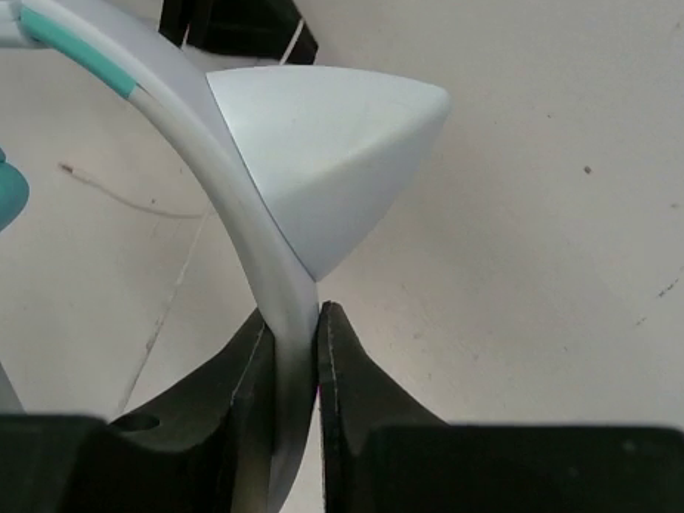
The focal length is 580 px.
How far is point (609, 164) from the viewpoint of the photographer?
0.481 m

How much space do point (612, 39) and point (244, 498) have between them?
54.3 centimetres

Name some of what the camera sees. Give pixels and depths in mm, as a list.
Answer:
- pale pointed cone (325,139): 113 mm

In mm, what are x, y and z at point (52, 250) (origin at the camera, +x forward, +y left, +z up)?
(473, 241, 5)

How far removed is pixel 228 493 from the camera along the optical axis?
0.221 feet

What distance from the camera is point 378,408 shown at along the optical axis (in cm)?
8.3

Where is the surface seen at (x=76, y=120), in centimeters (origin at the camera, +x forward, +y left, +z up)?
(50.0, 23.4, 12.0)

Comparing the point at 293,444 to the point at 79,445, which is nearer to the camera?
the point at 79,445

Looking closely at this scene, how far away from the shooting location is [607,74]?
1.641 feet

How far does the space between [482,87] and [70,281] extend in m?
0.383

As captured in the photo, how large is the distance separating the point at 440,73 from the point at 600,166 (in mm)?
155

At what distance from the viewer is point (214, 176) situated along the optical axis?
4.18 inches

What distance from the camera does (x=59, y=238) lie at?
1.559 ft

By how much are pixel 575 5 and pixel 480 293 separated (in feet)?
0.911

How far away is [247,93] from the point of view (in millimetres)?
113

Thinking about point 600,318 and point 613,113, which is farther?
point 613,113

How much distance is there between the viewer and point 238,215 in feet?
0.357

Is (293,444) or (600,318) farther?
(600,318)
